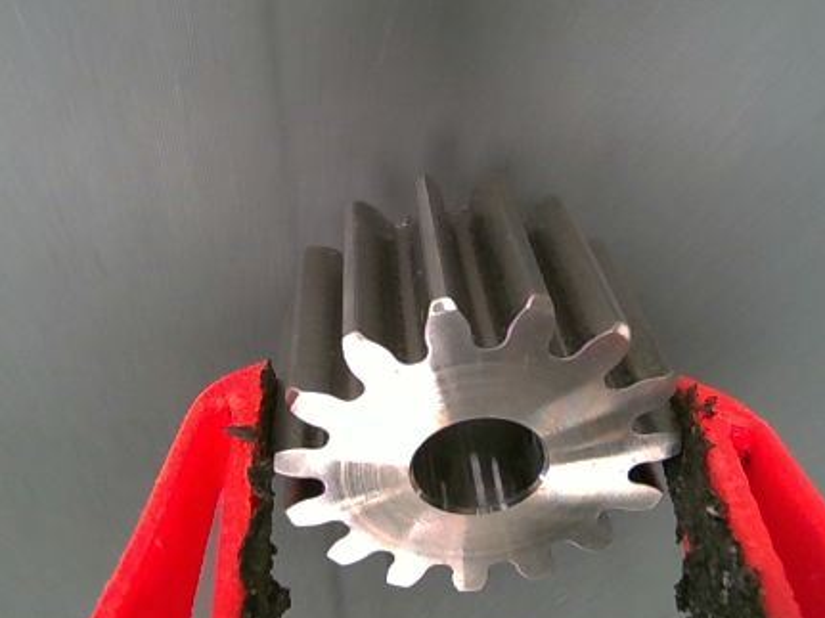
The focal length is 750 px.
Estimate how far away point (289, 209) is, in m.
0.14
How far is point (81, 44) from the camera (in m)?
0.13
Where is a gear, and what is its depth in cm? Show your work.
Location: (487, 446)
Opposite edges: (467, 590), (494, 184)
Size in the image = sqrt((494 - 467)^2 + (590 - 184)^2) = 407 px
Real size: about 5.2 cm
Distance = focal length * real size / size in the image = 750 * 5.2 / 407 = 9.6 cm
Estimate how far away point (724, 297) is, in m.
0.15
